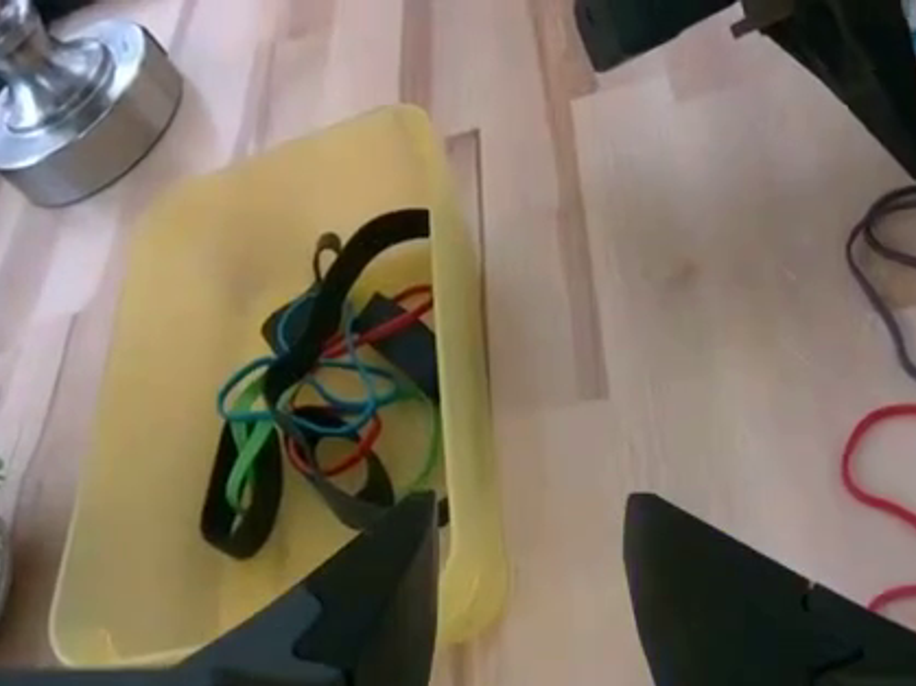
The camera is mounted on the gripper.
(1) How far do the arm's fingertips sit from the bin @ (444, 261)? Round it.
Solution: approx 0.14 meters
